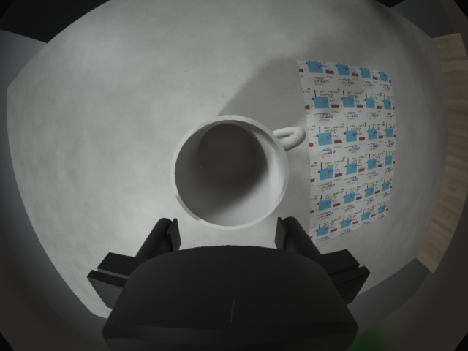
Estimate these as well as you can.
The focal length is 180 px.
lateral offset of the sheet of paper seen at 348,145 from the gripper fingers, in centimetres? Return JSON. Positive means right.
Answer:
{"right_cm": 18.7}
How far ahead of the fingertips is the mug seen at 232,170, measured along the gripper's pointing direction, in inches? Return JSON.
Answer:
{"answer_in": 4.7}
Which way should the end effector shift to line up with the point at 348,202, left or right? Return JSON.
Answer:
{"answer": "right"}
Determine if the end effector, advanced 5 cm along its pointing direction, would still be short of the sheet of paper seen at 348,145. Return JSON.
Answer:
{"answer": true}
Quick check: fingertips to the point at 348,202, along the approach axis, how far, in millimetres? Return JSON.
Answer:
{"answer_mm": 127}
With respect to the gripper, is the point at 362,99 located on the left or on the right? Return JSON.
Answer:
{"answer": "right"}
